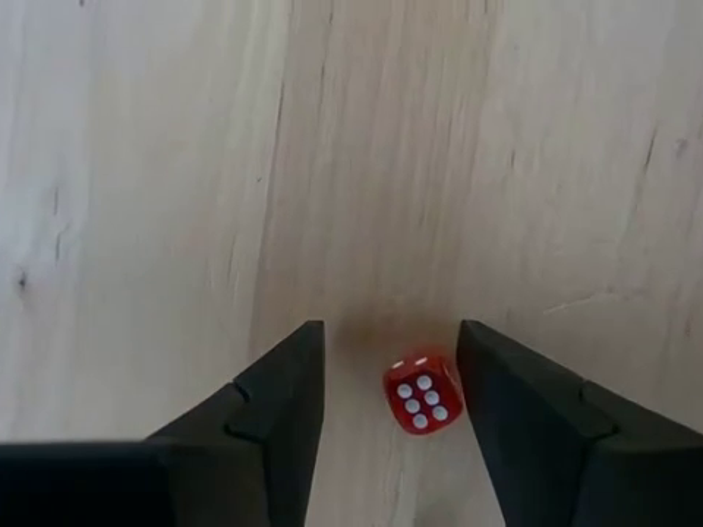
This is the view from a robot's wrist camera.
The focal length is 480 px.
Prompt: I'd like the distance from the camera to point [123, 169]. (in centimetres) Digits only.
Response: 11.3

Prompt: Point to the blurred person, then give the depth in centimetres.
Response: blurred person not found

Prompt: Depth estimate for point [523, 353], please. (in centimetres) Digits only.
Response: 8.8

